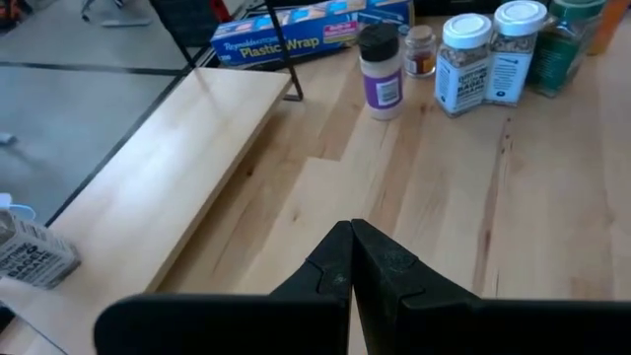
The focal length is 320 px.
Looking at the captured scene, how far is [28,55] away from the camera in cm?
329.8

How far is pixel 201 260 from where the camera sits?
363mm

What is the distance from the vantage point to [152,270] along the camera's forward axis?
12.48 inches

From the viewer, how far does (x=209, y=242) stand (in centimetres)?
37.5

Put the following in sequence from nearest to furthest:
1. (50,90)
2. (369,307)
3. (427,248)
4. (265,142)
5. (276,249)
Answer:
1. (369,307)
2. (427,248)
3. (276,249)
4. (265,142)
5. (50,90)

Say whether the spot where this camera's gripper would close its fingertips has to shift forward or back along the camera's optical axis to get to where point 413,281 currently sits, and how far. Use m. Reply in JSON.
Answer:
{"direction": "back", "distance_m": 0.046}

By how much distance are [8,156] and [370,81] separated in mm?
2881

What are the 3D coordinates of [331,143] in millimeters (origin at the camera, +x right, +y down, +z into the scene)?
(18, -47, 418)

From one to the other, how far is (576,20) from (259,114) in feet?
1.154

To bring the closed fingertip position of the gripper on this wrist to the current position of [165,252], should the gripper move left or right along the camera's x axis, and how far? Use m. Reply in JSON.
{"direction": "left", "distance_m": 0.166}

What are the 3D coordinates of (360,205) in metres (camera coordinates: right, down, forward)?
(0.047, 0.028, 0.353)

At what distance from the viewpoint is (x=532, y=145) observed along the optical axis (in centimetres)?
34.2

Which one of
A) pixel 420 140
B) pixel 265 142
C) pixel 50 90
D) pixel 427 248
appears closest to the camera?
pixel 427 248

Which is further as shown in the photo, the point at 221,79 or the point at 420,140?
the point at 221,79

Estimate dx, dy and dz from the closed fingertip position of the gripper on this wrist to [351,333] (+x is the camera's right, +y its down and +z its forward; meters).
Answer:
(0.020, 0.116, 0.170)

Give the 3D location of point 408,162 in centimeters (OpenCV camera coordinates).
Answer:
(10.6, -2.0, 37.1)

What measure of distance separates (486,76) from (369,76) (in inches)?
5.12

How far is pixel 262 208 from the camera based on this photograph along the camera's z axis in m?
0.384

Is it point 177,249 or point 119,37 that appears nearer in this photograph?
point 177,249

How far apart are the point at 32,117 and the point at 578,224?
3.335 m

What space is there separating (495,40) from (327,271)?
1.167 ft

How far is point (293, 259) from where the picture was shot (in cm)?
33.5

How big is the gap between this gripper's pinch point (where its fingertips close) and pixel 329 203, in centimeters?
25.5

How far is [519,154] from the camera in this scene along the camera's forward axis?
0.340m

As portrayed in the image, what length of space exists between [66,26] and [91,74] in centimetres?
151.5

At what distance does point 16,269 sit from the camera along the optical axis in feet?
0.966

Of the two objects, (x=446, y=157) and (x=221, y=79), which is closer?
(x=446, y=157)
